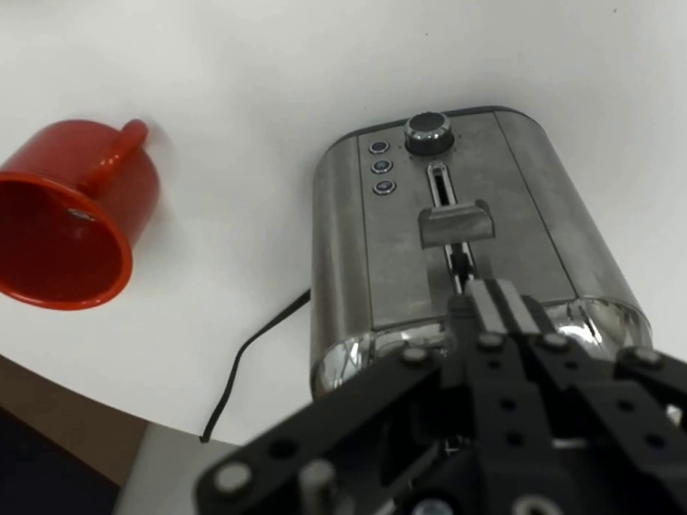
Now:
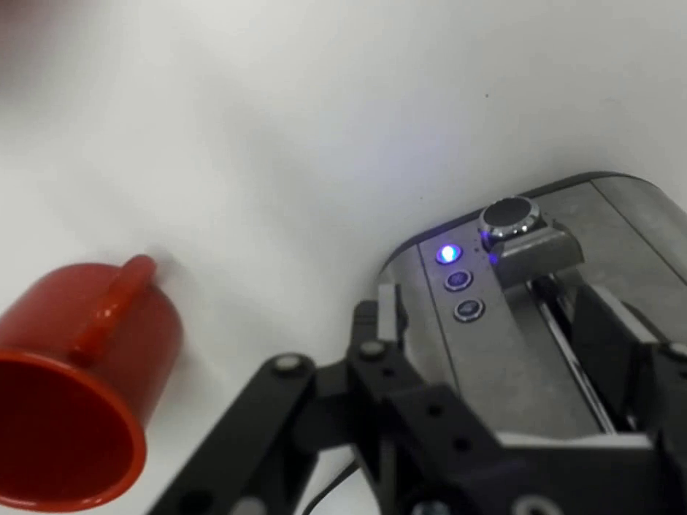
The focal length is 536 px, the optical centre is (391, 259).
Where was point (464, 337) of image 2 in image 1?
[377, 204]
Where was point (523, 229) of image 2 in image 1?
[435, 137]
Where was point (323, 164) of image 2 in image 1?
[291, 66]
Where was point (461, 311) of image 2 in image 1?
[378, 187]
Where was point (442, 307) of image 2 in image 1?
[366, 183]
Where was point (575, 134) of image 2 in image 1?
[489, 74]
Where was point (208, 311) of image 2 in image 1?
[185, 173]
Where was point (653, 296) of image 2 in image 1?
[505, 194]
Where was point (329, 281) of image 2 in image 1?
[286, 163]
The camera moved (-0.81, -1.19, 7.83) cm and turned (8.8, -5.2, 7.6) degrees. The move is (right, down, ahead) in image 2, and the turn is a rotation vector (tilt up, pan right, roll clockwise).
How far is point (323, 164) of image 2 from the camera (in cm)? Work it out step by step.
Match in image 1: (291, 66)
Lens distortion: small
Without the rotation = (291, 66) rotated by (-8.8, 5.2, -7.6) degrees = (326, 167)
Parallax in x = 326 - 323 = 3 px, too small to triangulate
Depth by eye ≈ 23.6 cm
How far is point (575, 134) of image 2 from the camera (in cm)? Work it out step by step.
Match in image 1: (489, 74)
Lens distortion: small
Without the rotation = (489, 74) rotated by (-8.8, 5.2, -7.6) degrees = (515, 145)
Parallax in x = 515 - 575 = -60 px
Pixels from centre = 515 - 391 = 124 px
Depth = (focal length × move right - pixels from centre × move ahead) / parallax = (536 × (-0.81) - 124 × 7.83) / (-60) = (-434.16 - 970.92) / (-60) = -1405.08 / (-60) = 23.4 cm
